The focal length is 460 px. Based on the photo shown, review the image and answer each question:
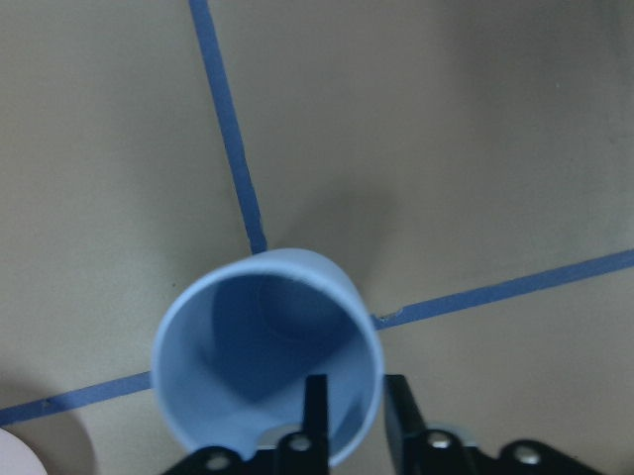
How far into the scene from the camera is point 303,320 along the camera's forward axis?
25.5cm

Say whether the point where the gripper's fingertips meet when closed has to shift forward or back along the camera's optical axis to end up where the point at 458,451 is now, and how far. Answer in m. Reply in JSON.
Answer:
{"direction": "back", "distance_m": 0.052}

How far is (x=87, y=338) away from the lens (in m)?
0.26

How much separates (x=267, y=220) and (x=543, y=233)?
0.512 ft

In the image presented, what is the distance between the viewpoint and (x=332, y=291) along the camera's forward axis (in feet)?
0.64

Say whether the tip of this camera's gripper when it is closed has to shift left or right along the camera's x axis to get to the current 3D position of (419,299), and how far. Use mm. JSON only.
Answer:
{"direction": "right", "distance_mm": 44}

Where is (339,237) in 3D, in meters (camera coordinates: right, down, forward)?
(0.011, -0.001, 0.258)

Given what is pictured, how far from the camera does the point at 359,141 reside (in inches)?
10.00

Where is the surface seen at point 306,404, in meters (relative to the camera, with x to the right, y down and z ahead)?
(-0.004, 0.049, 0.136)

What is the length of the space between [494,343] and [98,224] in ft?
0.77

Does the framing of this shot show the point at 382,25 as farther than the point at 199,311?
Yes

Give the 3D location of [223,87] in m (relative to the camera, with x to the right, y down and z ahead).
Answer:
(-0.052, -0.083, 0.250)

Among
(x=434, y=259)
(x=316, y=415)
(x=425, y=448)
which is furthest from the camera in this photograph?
(x=434, y=259)

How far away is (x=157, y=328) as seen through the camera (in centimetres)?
26.0

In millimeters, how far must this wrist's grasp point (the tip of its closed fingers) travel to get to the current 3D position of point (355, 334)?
76

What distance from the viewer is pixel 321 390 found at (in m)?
0.14

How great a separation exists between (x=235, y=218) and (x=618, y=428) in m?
0.26

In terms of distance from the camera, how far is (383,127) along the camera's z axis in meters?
0.25

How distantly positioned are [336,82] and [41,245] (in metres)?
0.19

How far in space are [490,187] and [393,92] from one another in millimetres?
76

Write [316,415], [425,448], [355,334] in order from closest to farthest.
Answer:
[425,448], [316,415], [355,334]

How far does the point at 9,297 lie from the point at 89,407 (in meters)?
0.08

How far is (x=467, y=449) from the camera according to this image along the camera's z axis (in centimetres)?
11.3

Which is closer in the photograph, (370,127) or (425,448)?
(425,448)

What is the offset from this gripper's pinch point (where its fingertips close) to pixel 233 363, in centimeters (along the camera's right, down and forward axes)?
(-5.3, 0.1, 5.4)

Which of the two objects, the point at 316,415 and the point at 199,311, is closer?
the point at 316,415

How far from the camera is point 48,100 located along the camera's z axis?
248 mm
